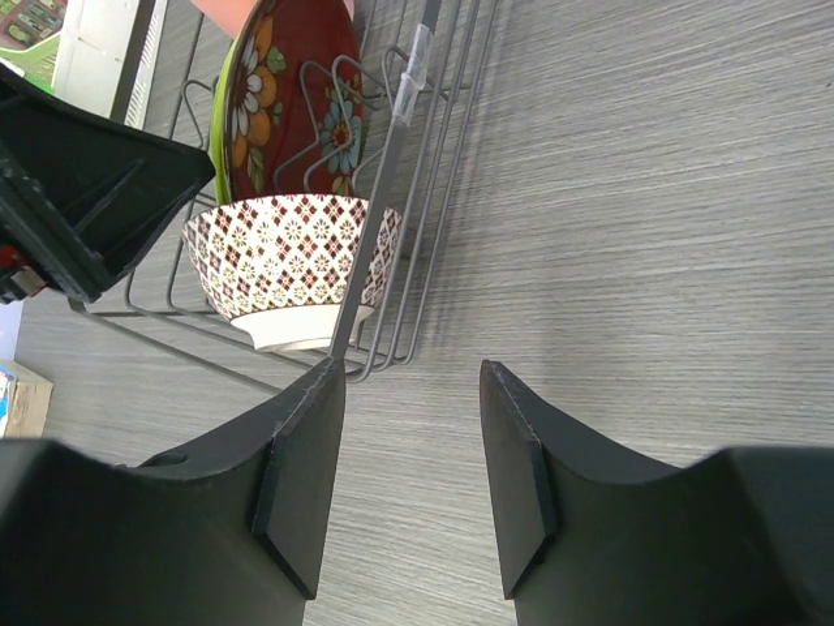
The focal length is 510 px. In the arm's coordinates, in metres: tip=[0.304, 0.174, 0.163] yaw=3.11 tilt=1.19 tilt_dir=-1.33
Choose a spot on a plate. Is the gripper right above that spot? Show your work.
Plate: at (270, 133)
Where the gripper would land: (566, 401)
Offset right in the picture ≈ -0.112 m
Offset up in the picture ≈ 0.135 m
Picture right, in the arm's axes = (cos(yaw), sin(yaw)) = (cos(3.11), sin(3.11)) = (-1.000, 0.032)
Picture up, in the arm's axes = (-sin(yaw), cos(yaw)) = (-0.032, -1.000)
Move = offset right × picture right + offset up × picture up = -0.112 × (-1.000, 0.032) + 0.135 × (-0.032, -1.000) = (0.108, -0.139) m
New position = tip + move = (0.304, 0.174) + (0.108, -0.139) = (0.412, 0.035) m
Distance to move = √(0.108² + (-0.139)²) = 0.176 m
Lined up (within 0.02 m)? 0.176 ≥ 0.02, so no
